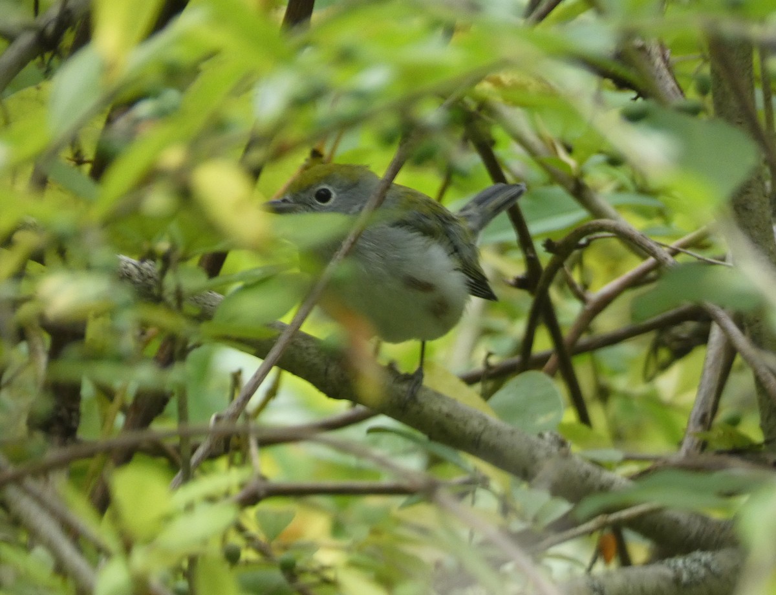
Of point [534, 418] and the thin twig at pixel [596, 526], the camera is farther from point [534, 418].
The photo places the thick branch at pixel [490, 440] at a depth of 48.1cm.
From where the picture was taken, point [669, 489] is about 32.7cm away.
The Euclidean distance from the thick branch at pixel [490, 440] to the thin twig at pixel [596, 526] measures 6.1cm.
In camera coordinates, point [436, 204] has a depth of 68.0cm.
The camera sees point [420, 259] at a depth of 63.5cm.
